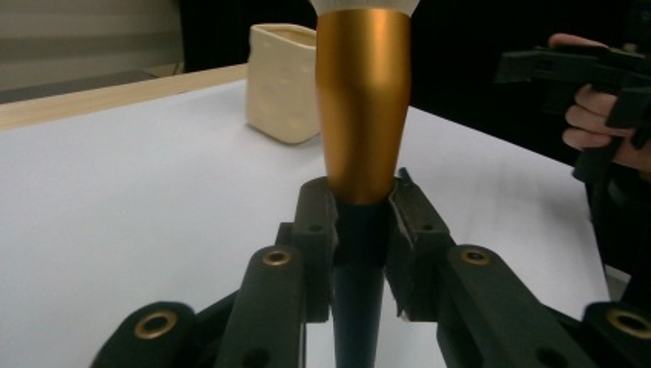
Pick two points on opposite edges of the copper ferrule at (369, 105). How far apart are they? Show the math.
Physical span ≈ 2.1 cm
Edges: (319, 107), (407, 104)
Span in pixels = √((407 − 319)² + (107 − 104)²) = 88 px
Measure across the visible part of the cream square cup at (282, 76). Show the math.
Physical span ≈ 13.2 cm
Edges: (282, 23), (282, 141)
Span in pixels = 141 − 23 = 118 px
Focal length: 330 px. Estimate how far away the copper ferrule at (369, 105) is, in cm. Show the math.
Depth = focal length × physical span ÷ span in pixels = 330 × 2.1 ÷ 88 = 7.9 cm
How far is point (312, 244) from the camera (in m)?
0.067
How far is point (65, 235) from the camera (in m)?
0.212
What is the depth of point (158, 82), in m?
0.481
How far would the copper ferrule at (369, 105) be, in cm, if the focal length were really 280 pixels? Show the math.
Depth = focal length × physical span ÷ span in pixels = 280 × 2.1 ÷ 88 = 6.7 cm
